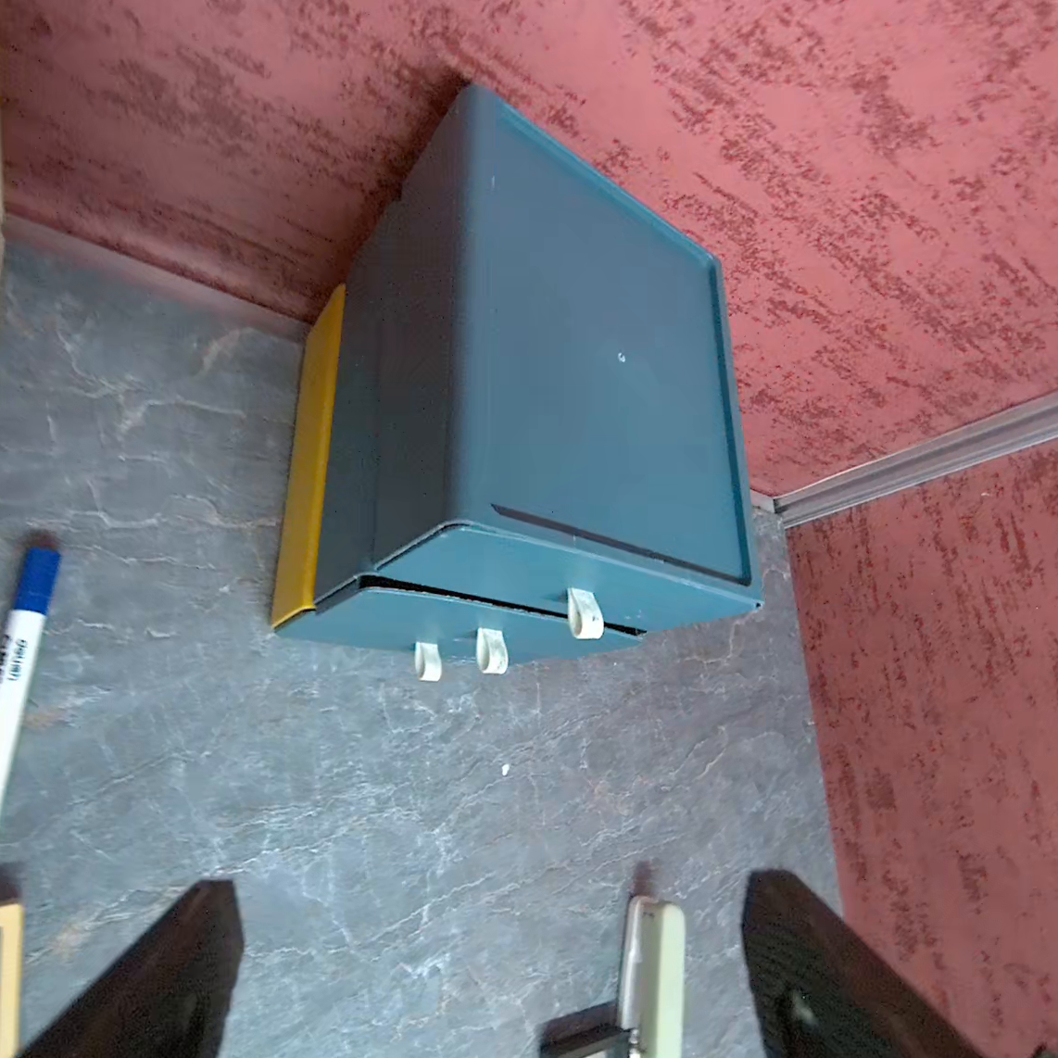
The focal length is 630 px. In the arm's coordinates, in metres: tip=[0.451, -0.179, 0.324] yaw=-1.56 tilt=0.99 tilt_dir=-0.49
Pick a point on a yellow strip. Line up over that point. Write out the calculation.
Yellow strip: at (298, 549)
Spot straight below the gripper: (151, 829)
Error right in the picture ≈ 0.045 m
Error up in the picture ≈ 0.142 m
Picture right, in the arm's axes = (cos(yaw), sin(yaw)) = (cos(-1.56), sin(-1.56)) = (0.011, -1.000)
Picture up, in the arm's axes = (-sin(yaw), cos(yaw)) = (1.000, 0.011)
Move = error right × picture right + error up × picture up = 0.045 × (0.011, -1.000) + 0.142 × (1.000, 0.011) = (0.142, -0.043) m
Goal = tip + move = (0.451, -0.179) + (0.142, -0.043) = (0.593, -0.222) m
Length of the move = √(0.142² + (-0.043)²) = 0.148 m
Lined up before moving (within 0.02 m)? 0.148 ≥ 0.02, so no
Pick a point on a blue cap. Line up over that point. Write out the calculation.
Blue cap: at (39, 558)
Spot straight below the gripper: (151, 829)
Error right in the picture ≈ -0.076 m
Error up in the picture ≈ 0.124 m
Picture right, in the arm's axes = (cos(yaw), sin(yaw)) = (cos(-1.56), sin(-1.56)) = (0.011, -1.000)
Picture up, in the arm's axes = (-sin(yaw), cos(yaw)) = (1.000, 0.011)
Move = error right × picture right + error up × picture up = -0.076 × (0.011, -1.000) + 0.124 × (1.000, 0.011) = (0.123, 0.077) m
Goal = tip + move = (0.451, -0.179) + (0.123, 0.077) = (0.574, -0.102) m
Length of the move = √(0.123² + 0.077²) = 0.145 m
Lined up before moving (within 0.02 m)? 0.145 ≥ 0.02, so no
